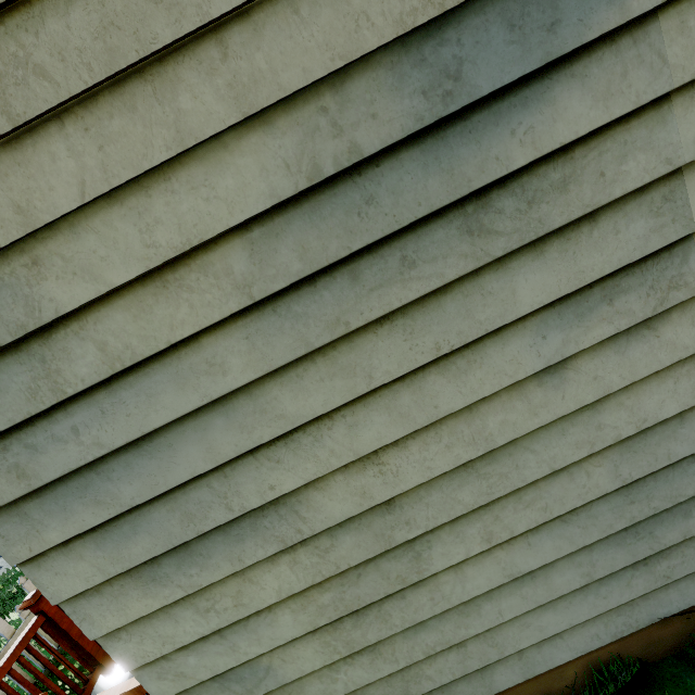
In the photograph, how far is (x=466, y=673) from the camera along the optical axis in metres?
1.87

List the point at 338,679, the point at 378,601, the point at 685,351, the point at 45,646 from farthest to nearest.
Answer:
the point at 45,646, the point at 338,679, the point at 378,601, the point at 685,351

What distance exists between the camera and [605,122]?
1.17 metres

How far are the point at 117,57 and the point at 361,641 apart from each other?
2.52m

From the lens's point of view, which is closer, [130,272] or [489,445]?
[130,272]

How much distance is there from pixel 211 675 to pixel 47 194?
7.16 ft

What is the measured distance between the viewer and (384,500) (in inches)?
59.4

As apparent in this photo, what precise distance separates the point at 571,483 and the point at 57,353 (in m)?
2.17

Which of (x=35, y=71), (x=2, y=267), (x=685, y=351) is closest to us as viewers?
(x=35, y=71)

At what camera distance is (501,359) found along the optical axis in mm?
1386

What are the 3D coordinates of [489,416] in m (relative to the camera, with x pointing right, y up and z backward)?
(0.59, -0.29, -1.46)

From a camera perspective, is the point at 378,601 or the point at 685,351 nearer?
the point at 685,351

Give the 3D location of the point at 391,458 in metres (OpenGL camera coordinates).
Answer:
(0.19, -0.47, -1.47)

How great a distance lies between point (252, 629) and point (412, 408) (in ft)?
4.36

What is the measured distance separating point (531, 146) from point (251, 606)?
220 cm

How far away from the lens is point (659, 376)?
149 cm

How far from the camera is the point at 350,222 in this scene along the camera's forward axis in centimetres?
118

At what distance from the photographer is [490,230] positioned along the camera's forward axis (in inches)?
48.8

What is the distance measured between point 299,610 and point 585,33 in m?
2.50

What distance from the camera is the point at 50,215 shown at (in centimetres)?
109

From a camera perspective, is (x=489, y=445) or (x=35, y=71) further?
(x=489, y=445)

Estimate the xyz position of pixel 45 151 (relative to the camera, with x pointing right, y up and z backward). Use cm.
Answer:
(-91, 59, -105)

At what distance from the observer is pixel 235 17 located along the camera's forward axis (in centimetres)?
101
